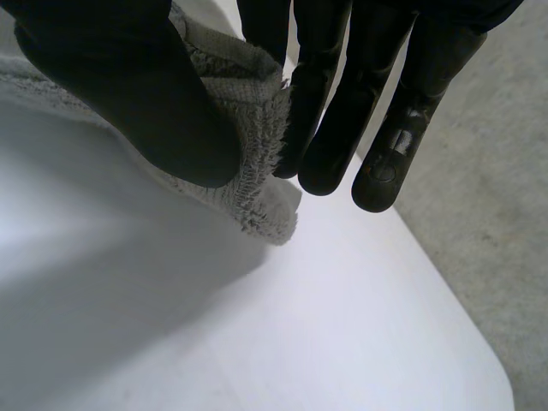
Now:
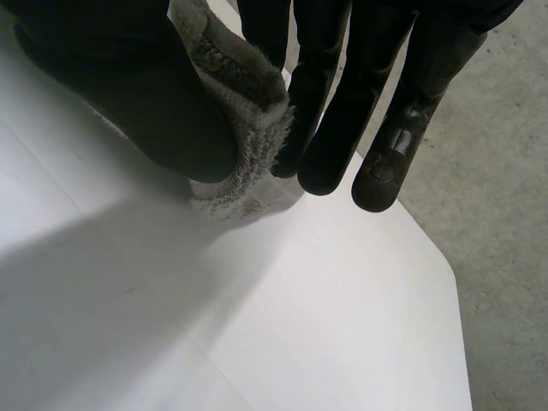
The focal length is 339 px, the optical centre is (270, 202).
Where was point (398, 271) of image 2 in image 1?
[452, 378]
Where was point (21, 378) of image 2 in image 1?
out of view
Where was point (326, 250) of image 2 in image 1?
[384, 351]
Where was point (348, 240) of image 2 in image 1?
[405, 339]
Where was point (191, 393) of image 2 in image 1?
out of view
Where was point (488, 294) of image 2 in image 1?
out of view
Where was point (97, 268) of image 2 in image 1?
[194, 365]
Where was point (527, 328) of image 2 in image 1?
out of view
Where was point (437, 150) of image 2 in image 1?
[500, 249]
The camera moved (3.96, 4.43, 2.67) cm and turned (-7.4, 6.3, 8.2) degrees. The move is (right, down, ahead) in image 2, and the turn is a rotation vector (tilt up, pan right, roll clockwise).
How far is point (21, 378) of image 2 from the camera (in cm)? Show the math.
In image 1: out of view, so can't triangulate
Depth ≈ 14.4 cm
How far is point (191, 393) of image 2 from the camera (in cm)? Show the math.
In image 1: out of view, so can't triangulate
Depth ≈ 18.7 cm
